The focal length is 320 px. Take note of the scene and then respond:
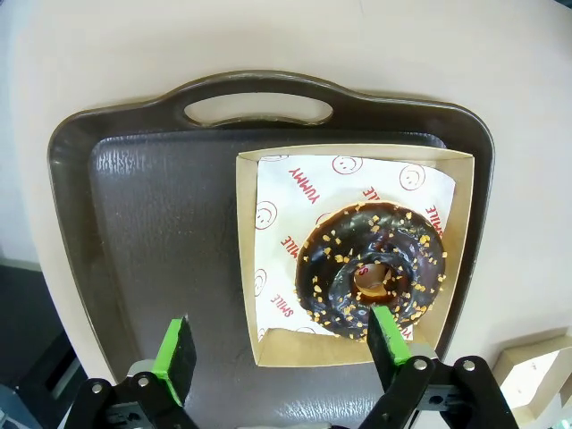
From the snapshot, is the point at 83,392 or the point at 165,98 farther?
the point at 165,98

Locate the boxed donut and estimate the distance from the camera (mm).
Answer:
(371,267), 190 mm

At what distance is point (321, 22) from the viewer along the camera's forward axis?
17.0 centimetres

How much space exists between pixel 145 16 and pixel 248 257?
0.174 meters

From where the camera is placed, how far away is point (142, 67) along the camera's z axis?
7.12 inches

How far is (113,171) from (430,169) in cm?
20.8

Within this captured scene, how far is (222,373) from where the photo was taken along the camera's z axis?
0.875ft

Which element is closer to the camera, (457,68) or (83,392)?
(83,392)

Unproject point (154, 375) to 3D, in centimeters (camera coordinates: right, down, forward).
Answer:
(-4.2, 5.1, 9.0)

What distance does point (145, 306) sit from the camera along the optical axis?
0.243 metres

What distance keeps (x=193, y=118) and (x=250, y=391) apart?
241 millimetres

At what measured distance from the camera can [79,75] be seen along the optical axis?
0.594 feet

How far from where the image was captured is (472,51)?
16.9 cm

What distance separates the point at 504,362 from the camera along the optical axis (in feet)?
0.818

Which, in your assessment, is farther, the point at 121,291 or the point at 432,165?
the point at 121,291

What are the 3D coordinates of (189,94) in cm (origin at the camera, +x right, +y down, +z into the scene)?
(-5.2, -6.7, 16.0)

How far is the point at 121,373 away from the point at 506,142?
1.229 ft

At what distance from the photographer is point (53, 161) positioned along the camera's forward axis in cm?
17.5
